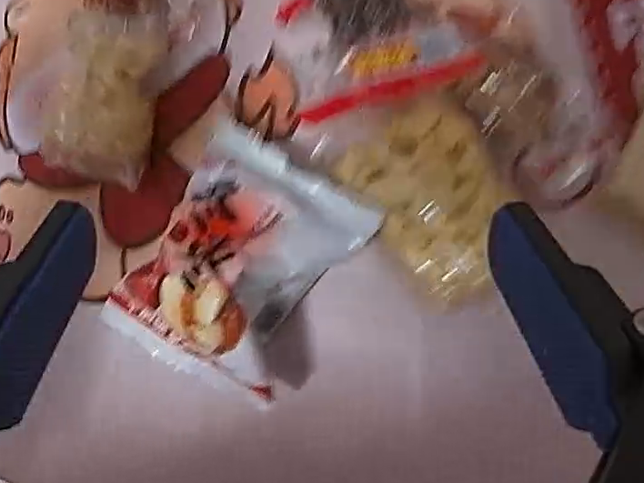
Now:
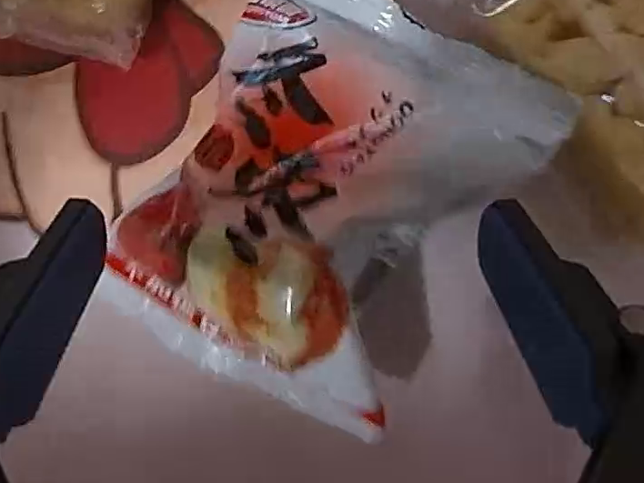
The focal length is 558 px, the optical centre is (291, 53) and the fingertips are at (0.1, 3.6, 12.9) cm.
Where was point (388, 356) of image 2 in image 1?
[284, 370]
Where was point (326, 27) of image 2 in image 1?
[242, 171]
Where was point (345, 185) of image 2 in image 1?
[244, 252]
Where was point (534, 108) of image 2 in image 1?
[354, 218]
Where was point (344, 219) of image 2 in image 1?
[242, 270]
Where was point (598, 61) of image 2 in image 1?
[397, 190]
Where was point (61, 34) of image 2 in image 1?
[91, 168]
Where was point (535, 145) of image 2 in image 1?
[353, 239]
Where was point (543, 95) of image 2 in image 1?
[360, 210]
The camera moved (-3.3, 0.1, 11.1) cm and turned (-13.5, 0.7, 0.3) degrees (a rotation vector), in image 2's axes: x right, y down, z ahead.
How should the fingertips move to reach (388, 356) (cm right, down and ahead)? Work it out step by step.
Same point in image 1: (284, 370)
Lens distortion: too large to triangulate
Estimated depth ≈ 14.9 cm
Right of the camera ≈ 2.9 cm
Down from the camera ≈ 9.2 cm
From the fingertips = (right, down, depth) - fingertips = (2.9, 9.2, 14.9) - (0.1, 3.6, 12.9) = (2.8, 5.6, 2.0) cm
Is that point where the fingertips would close? no
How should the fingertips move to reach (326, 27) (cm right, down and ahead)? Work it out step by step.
Same point in image 1: (242, 171)
Lens distortion: small
Without the rotation = (242, 171) rotated by (13.5, -0.7, -0.3) degrees = (236, 38)
Parallax in x = 236 - 326 = -90 px
Pixels from centre = 236 - 291 = -55 px
Depth = (focal length * move right - pixels from centre * move ahead) / parallax = (558 * (-3.3) - (-55) * 11.1) / (-90) = (-1841.4 - (-610.5)) / (-90) = -1230.9 / (-90) = 13.7 cm
Right of the camera = (x - centre x) * depth / focal length = (326 - 291) * 13.7 / 558 = 0.9 cm
Down from the camera = (y - centre y) * depth / focal length = (27 - 53) * 13.7 / 558 = -0.6 cm
From the fingertips = (right, down, depth) - fingertips = (0.9, -0.6, 13.7) - (0.1, 3.6, 12.9) = (0.8, -4.2, 0.8) cm
Is that point where the fingertips would close? no
